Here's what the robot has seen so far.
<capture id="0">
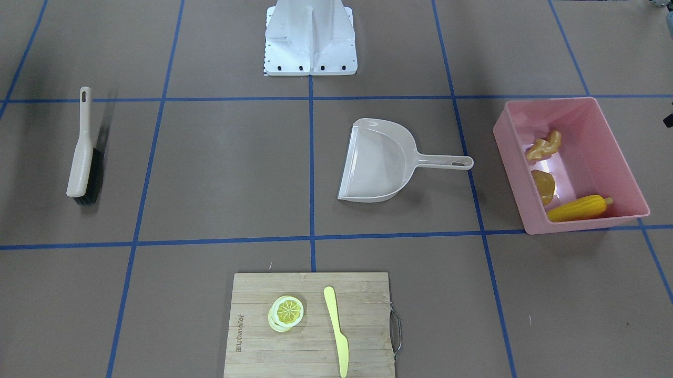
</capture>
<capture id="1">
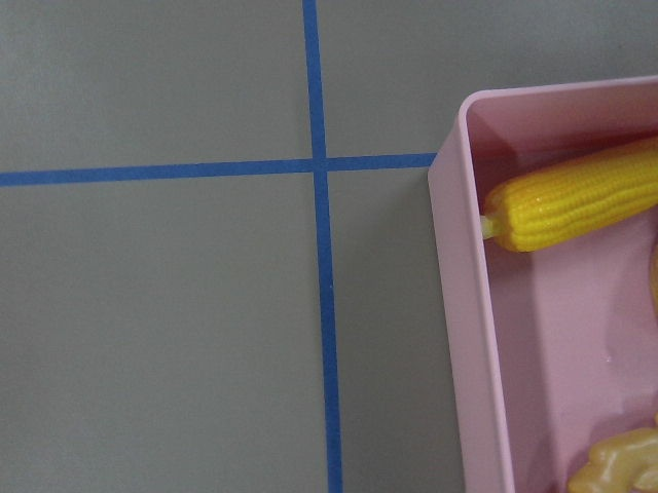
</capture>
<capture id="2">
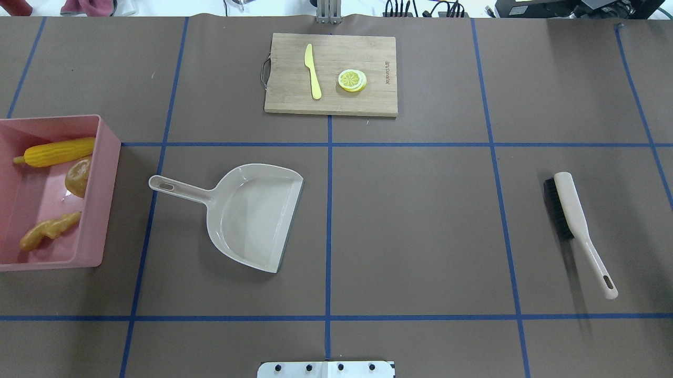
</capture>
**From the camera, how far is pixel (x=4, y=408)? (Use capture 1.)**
I'd say 32.2 centimetres.

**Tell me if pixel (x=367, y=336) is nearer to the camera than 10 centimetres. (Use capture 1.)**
no

